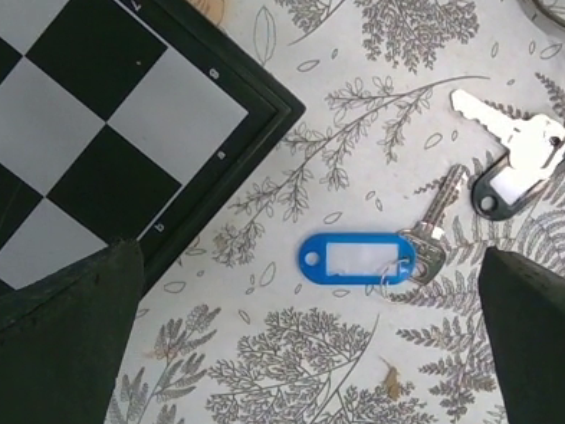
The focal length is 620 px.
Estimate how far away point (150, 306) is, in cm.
25.7
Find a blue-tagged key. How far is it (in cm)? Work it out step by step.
Location: (344, 259)
Endpoints: (298, 259), (416, 259)
Size in pixels = 416 - 298 = 118 px
Real size ≈ 4.9 cm
Depth = focal length · real size / size in pixels = 620 · 4.9 / 118 = 25.7 cm
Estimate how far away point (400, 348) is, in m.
0.271
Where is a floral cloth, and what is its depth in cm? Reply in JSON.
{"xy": [305, 411], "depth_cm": 27.4}
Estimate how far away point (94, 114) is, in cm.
21.9
